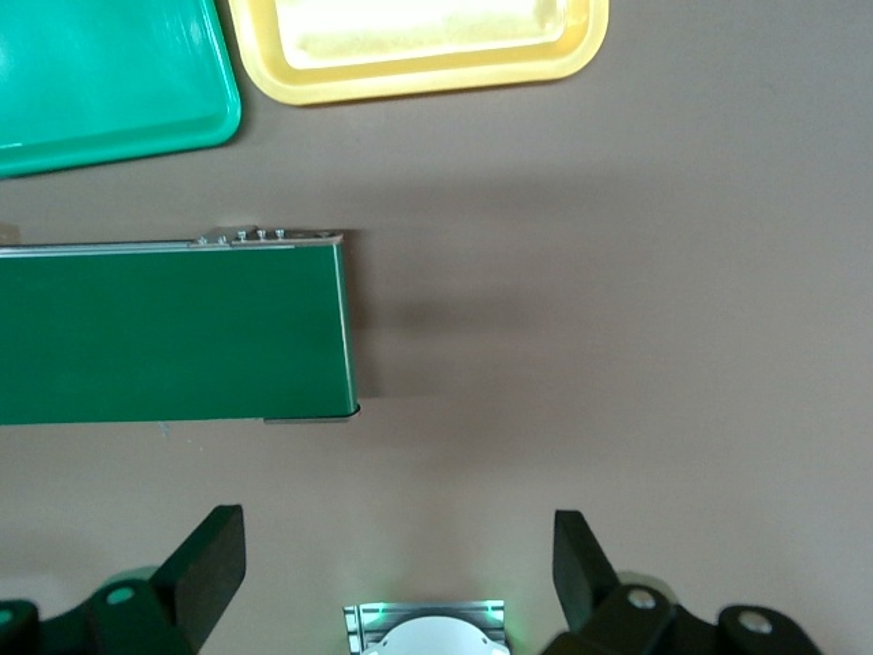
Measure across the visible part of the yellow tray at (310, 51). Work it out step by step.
Real size ≈ 25.7 cm
Opposite edges: (242, 52), (595, 52)
Apparent size = 595 − 242 = 353 px
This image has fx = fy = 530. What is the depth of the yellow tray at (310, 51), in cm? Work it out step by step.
Distance from the camera = focal length × real size / apparent size = 530 × 25.7 / 353 = 38.6 cm
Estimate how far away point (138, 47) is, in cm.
39.9
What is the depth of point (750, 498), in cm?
58.0
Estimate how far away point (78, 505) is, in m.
0.582
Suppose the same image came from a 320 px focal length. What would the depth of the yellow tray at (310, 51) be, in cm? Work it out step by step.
Distance from the camera = focal length × real size / apparent size = 320 × 25.7 / 353 = 23.3 cm
